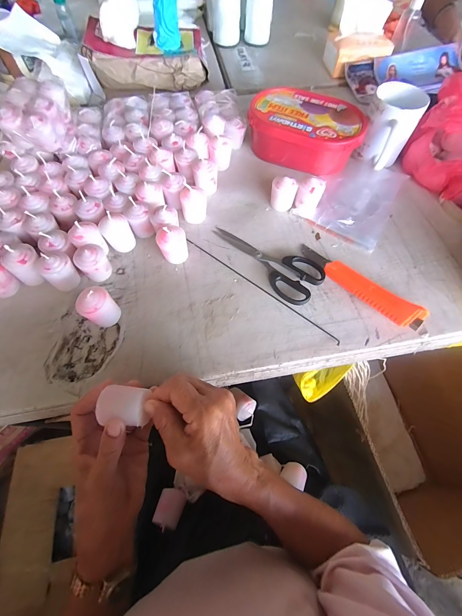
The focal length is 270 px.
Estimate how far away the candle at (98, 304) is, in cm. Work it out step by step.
Edges: (78, 295), (120, 318)
Actual size across the view: about 5.8 cm
Apparent size = sqrt((120 - 78)^2 + (318 - 295)^2) = 48 px
Distance = focal length * actual size / apparent size = 270 * 5.8 / 48 = 32.6 cm
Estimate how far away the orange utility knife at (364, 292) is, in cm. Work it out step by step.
Edges: (300, 249), (426, 318)
Actual size across the view: about 19.0 cm
Apparent size = sqrt((426 - 300)^2 + (318 - 249)^2) = 144 px
Distance = focal length * actual size / apparent size = 270 * 19.0 / 144 = 35.6 cm
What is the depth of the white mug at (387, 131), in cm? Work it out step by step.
Edges: (410, 84), (363, 160)
Actual size across the view: about 14.5 cm
Apparent size = sqrt((410 - 363)^2 + (160 - 84)^2) = 89 px
Distance = focal length * actual size / apparent size = 270 * 14.5 / 89 = 44.0 cm
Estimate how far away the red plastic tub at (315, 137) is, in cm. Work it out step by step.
Edges: (247, 111), (361, 144)
Actual size across the view: about 20.5 cm
Apparent size = sqrt((361 - 247)^2 + (144 - 111)^2) = 119 px
Distance = focal length * actual size / apparent size = 270 * 20.5 / 119 = 46.5 cm
